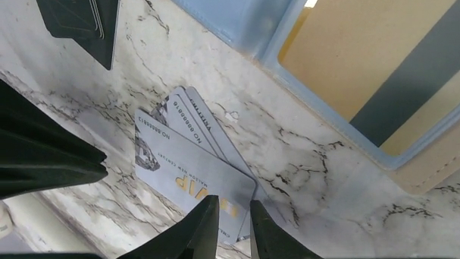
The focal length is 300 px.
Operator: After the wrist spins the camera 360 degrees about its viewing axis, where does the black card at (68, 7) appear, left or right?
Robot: left
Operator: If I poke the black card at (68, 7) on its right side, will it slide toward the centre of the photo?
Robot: no
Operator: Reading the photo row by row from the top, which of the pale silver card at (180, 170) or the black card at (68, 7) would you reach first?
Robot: the black card
